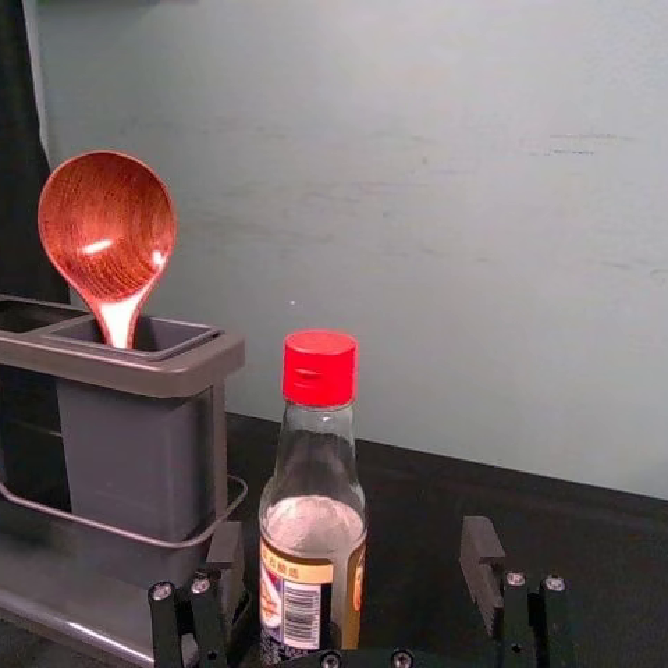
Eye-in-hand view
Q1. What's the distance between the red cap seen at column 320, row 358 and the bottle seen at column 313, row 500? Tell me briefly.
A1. My estimate is 6.1cm.

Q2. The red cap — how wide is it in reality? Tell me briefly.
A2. Just about 2.7cm.

